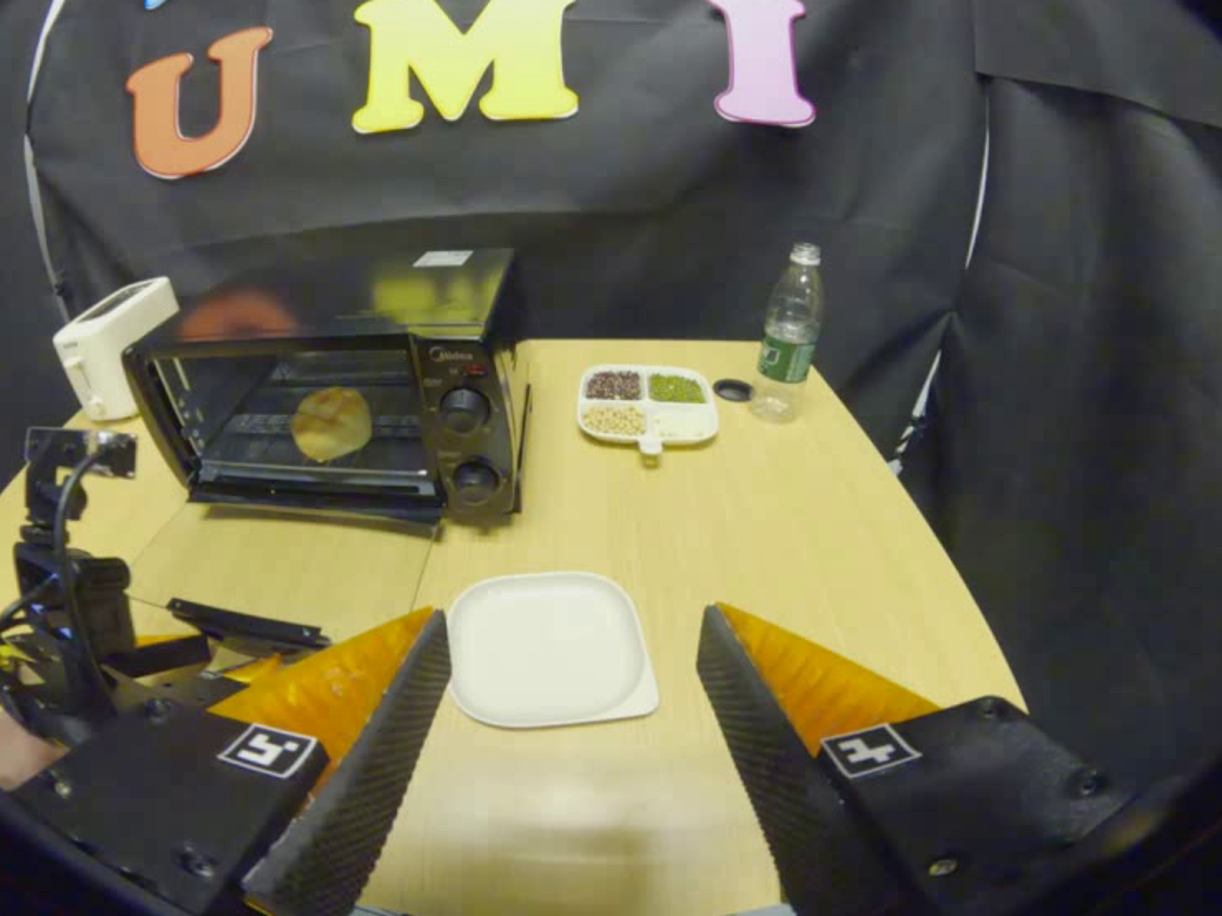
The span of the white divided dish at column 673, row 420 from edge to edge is 0.155 m.
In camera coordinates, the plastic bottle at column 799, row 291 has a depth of 0.486 m.
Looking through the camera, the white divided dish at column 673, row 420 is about 0.558 m away.
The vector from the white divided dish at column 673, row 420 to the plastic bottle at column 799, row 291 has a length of 0.204 m.
